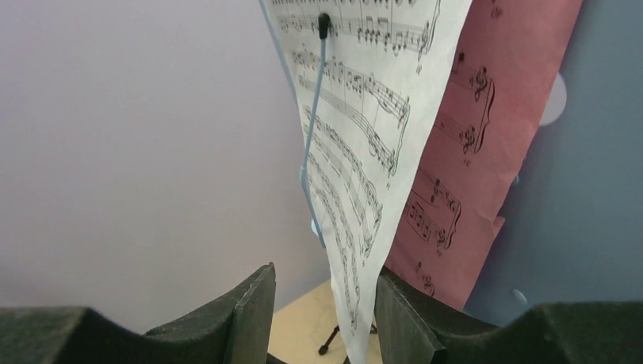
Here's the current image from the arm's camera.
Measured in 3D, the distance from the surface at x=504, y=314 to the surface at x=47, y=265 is 0.702 m.
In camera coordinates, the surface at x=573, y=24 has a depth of 0.082 m.
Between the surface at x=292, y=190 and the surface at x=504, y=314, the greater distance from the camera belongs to the surface at x=292, y=190.
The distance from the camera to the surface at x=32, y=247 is 0.565 m.
